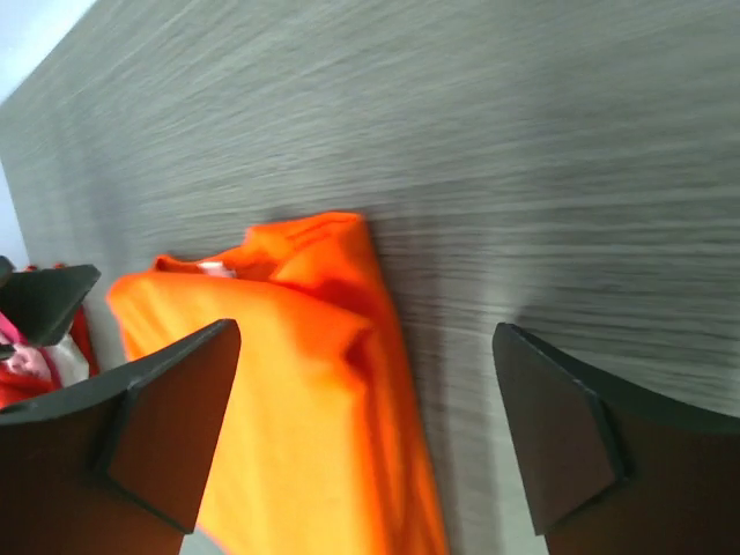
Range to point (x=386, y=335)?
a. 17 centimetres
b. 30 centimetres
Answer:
a. 17 centimetres
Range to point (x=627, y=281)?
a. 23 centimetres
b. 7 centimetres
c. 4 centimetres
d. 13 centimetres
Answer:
d. 13 centimetres
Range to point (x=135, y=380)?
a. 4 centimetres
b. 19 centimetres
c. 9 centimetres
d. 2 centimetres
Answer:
c. 9 centimetres
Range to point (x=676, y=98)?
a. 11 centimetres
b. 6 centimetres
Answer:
a. 11 centimetres
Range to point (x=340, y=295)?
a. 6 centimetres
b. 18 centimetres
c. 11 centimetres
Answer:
b. 18 centimetres
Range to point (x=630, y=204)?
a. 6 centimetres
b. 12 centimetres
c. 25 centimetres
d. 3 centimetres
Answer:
b. 12 centimetres
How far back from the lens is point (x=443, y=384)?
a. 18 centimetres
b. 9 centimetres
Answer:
a. 18 centimetres
